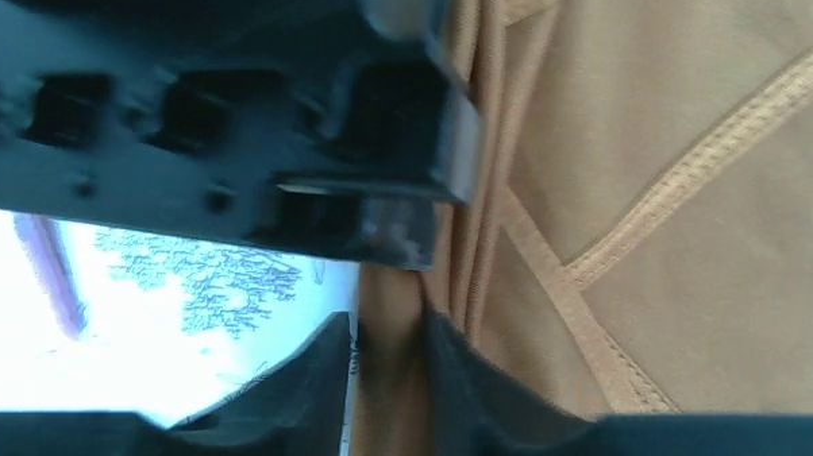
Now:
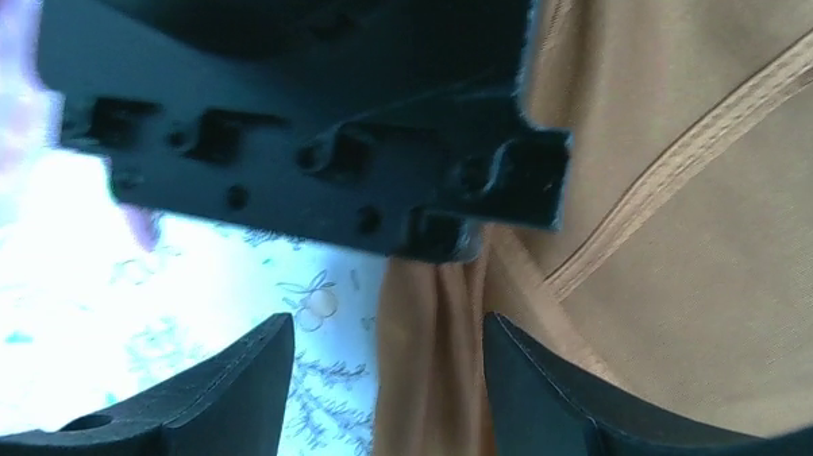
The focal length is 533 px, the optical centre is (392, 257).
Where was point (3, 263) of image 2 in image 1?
out of view
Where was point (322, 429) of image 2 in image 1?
out of view
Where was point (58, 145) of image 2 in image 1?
moved
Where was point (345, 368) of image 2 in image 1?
out of view
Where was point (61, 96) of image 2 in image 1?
moved
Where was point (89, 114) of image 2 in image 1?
moved
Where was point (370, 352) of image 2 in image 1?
hidden
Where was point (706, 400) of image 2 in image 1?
out of view
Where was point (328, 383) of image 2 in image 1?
out of view
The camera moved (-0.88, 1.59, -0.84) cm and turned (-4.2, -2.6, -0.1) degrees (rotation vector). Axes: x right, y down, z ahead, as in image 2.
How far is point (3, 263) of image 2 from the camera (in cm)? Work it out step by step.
Same point in image 1: out of view, so can't triangulate
Depth by eye ≈ 18.5 cm
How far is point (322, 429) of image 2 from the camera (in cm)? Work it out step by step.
Same point in image 1: out of view, so can't triangulate
Depth by eye ≈ 19.1 cm
